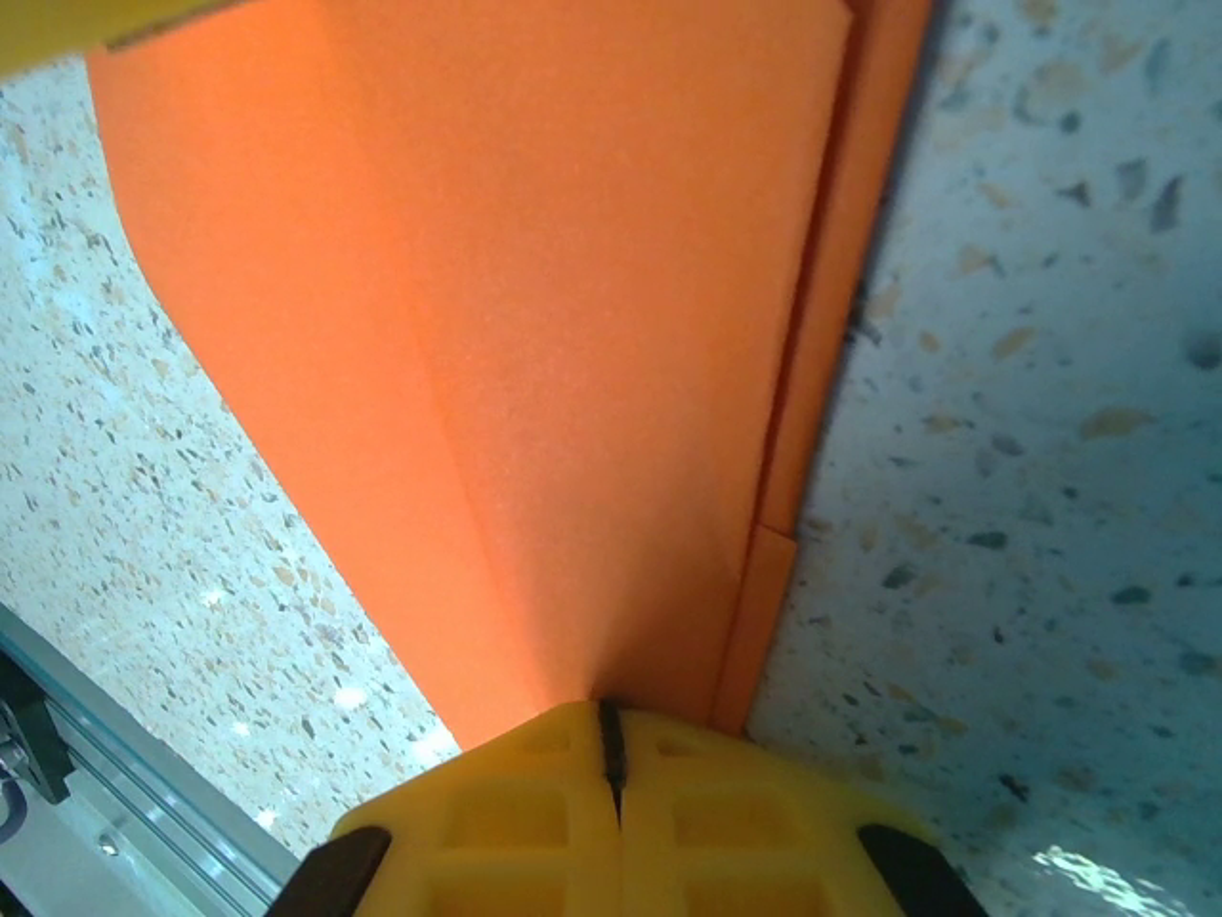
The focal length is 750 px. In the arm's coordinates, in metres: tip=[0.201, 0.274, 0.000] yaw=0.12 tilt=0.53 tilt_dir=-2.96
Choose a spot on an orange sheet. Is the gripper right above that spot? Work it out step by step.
Orange sheet: at (482, 253)
Spot straight below the gripper: (626, 742)
Error right in the image ≈ -0.014 m
Error up in the image ≈ 0.059 m
Image right, in the arm's axes = (cos(yaw), sin(yaw)) = (cos(0.12), sin(0.12)) = (0.993, 0.120)
Image up, in the arm's axes = (-sin(yaw), cos(yaw)) = (-0.120, 0.993)
Move = error right · image right + error up · image up = -0.014 · (0.993, 0.120) + 0.059 · (-0.120, 0.993) = (-0.021, 0.057) m
Goal = tip + move = (0.201, 0.274) + (-0.021, 0.057) = (0.180, 0.331) m
Length of the move = √((-0.021)² + 0.057²) = 0.061 m
Lined up (within 0.02 m)? 0.061 ≥ 0.02, so no
